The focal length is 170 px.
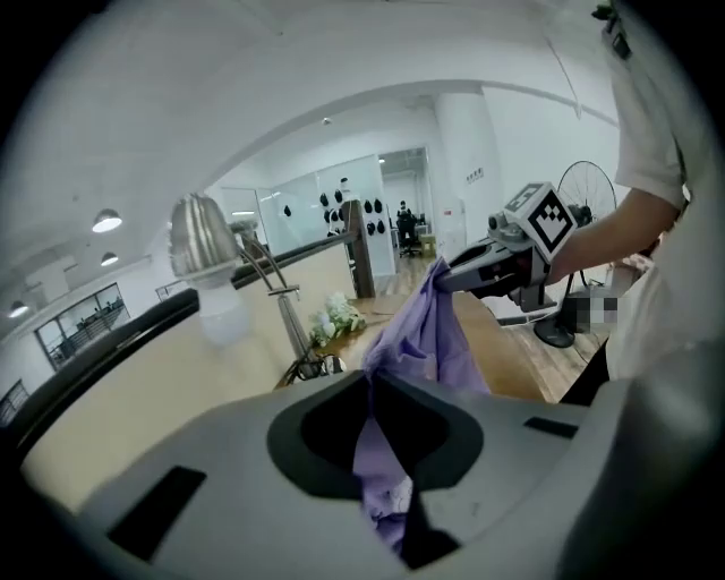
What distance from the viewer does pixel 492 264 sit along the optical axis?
17.6 cm

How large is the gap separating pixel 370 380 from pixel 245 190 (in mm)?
4211

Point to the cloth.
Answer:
[436, 339]

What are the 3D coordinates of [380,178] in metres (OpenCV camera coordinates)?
(0.256, -2.049, 2.873)

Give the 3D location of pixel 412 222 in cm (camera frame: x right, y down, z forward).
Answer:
(123.7, -173.7, 429.7)

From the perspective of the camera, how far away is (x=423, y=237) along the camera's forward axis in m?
4.252

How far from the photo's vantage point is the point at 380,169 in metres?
2.803

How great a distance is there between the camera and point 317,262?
640mm

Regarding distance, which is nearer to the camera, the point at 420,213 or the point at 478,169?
the point at 478,169

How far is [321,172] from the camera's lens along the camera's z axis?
3.024m

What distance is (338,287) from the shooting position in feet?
2.575

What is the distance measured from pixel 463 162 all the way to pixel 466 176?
0.177 metres

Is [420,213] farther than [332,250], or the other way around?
[420,213]

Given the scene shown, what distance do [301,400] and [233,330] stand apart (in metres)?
0.115

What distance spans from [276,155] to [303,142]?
27.09 inches

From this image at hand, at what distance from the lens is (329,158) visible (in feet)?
9.321

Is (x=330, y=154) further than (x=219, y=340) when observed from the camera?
Yes

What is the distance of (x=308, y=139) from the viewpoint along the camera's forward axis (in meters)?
2.668
